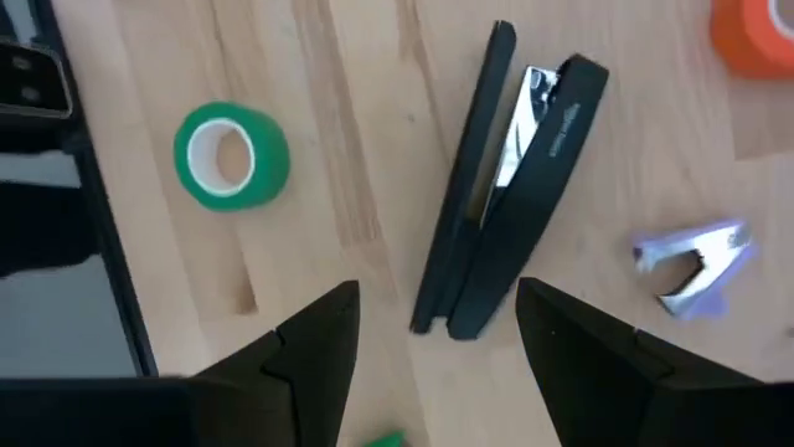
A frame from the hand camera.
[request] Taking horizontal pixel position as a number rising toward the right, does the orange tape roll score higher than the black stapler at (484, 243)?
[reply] Yes
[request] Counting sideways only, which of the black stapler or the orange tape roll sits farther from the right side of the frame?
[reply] The black stapler
